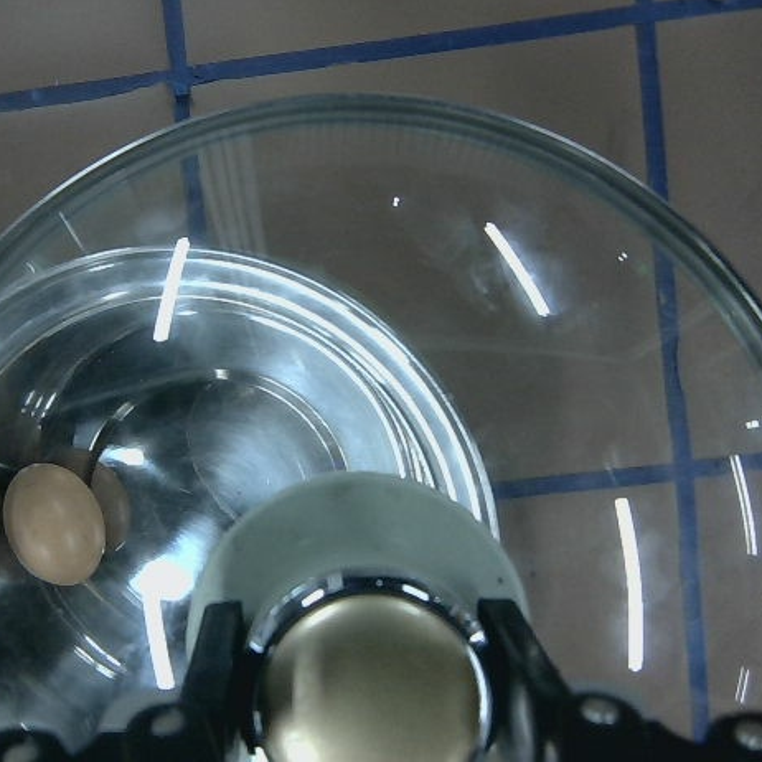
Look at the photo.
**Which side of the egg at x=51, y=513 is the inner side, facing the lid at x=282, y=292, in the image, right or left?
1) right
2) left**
1

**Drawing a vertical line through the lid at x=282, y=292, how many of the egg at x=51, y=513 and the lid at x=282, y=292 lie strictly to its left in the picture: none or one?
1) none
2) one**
2

